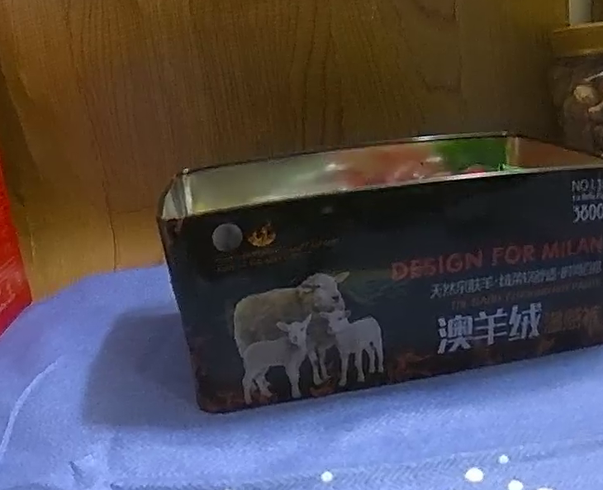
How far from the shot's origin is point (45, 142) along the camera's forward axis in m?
0.412

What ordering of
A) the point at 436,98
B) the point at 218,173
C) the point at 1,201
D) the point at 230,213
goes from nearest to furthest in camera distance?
the point at 230,213, the point at 218,173, the point at 1,201, the point at 436,98

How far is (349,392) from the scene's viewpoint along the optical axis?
0.806ft

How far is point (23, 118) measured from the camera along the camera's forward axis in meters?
0.406

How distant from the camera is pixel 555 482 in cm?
17.4

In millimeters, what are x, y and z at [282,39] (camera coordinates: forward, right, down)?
(398, -10, -139)

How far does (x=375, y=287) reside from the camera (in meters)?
0.235

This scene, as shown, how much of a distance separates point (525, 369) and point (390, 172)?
15.1cm

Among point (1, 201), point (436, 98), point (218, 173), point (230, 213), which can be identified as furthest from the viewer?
point (436, 98)

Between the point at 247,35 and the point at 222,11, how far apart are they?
0.024 metres

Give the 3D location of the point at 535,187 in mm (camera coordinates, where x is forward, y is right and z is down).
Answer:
(234, 93, -26)

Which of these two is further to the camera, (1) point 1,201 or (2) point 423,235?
(1) point 1,201

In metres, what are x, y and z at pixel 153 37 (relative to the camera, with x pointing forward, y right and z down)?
(0.392, -0.096, -0.143)

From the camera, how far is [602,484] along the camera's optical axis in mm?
169

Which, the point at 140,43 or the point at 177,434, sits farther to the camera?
the point at 140,43

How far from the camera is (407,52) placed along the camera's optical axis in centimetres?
40.3

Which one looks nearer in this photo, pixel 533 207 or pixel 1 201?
pixel 533 207

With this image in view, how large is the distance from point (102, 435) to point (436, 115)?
31.1 centimetres

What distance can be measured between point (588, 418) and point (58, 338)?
0.889ft

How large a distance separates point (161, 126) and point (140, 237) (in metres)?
0.085

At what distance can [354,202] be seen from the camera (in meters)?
0.225

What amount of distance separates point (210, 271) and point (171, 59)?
22.6 cm

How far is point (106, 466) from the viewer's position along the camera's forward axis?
0.204m
